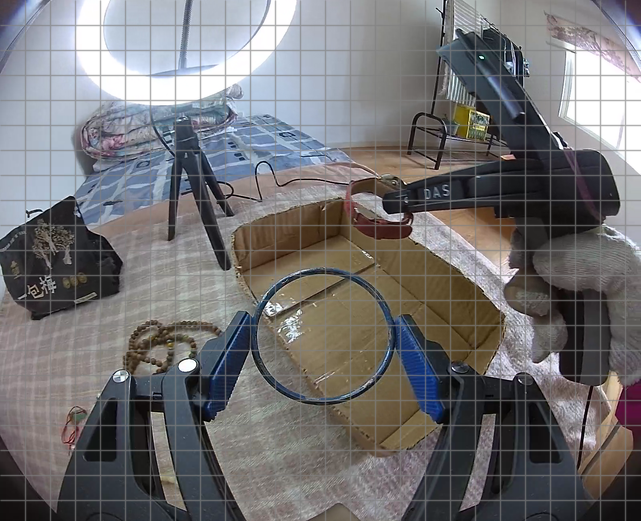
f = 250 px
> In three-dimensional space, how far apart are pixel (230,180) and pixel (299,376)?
~19.4 inches
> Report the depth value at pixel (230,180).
~21.6 inches
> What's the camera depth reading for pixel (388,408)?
~6.9 inches
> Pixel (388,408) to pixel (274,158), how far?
~25.8 inches
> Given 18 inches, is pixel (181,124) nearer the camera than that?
yes
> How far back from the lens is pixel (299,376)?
~8.0 inches
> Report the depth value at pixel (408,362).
~3.6 inches
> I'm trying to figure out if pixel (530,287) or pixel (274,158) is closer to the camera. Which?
pixel (530,287)
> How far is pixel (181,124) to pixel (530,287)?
~14.2 inches
